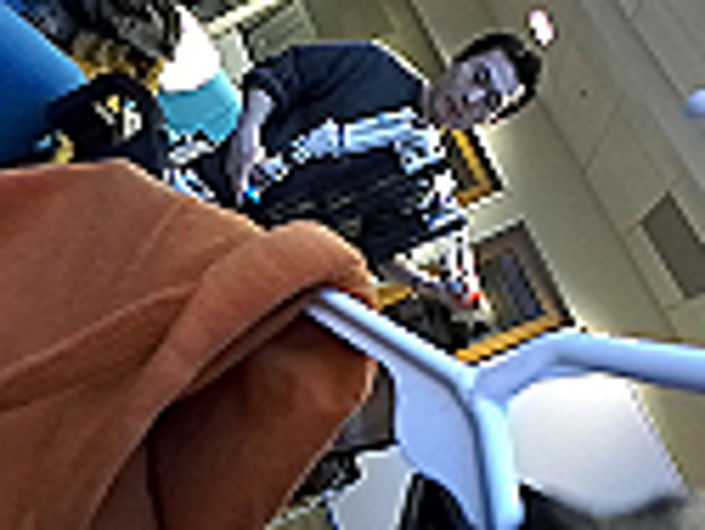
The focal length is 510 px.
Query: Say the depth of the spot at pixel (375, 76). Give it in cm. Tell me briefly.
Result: The spot at pixel (375, 76) appears at a camera distance of 110.4 centimetres.
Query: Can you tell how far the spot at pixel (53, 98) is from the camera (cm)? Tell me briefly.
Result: The estimated depth of the spot at pixel (53, 98) from the camera is 92.7 centimetres.
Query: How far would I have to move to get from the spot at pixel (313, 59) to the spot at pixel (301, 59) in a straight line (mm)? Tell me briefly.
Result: From the spot at pixel (313, 59) to the spot at pixel (301, 59) it is 24 millimetres.
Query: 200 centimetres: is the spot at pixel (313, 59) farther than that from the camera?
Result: No.
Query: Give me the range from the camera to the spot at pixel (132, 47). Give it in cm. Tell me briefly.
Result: From the viewpoint of this photo, the spot at pixel (132, 47) is 155.5 centimetres away.
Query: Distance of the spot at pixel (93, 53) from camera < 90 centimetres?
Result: No.
